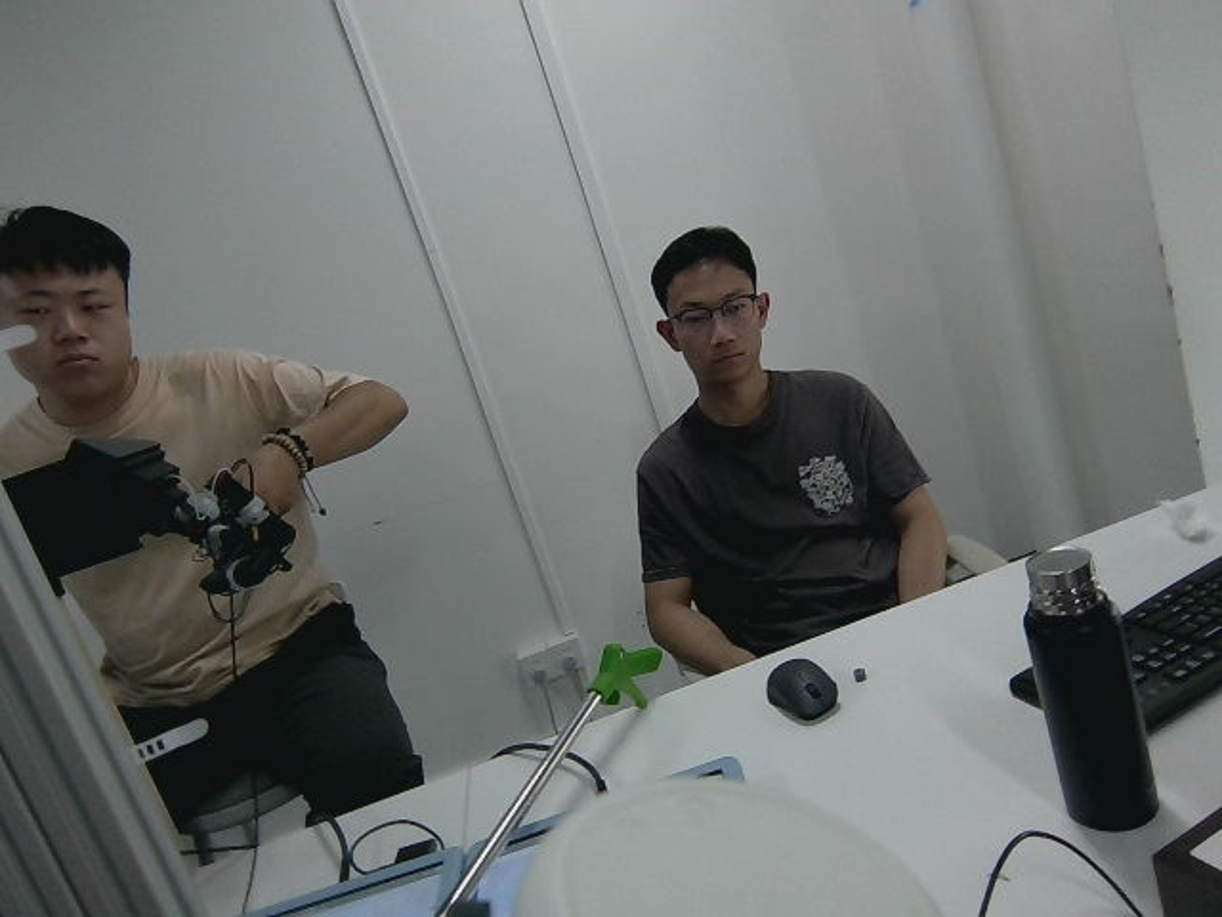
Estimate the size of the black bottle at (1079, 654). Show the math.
True size ≈ 23.2 cm
Edges: (1056, 548), (1117, 830)
Apparent size = √((1117 - 1056)² + (830 - 548)²) = 289 px
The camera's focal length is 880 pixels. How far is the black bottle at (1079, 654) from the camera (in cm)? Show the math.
Depth = focal length × true size / apparent size = 880 × 23.2 / 289 = 70.6 cm
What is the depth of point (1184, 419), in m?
1.82
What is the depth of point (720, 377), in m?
1.52
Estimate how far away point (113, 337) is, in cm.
122.4
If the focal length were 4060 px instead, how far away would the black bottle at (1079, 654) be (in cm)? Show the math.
Depth = focal length × true size / apparent size = 4060 × 23.2 / 289 = 325.9 cm
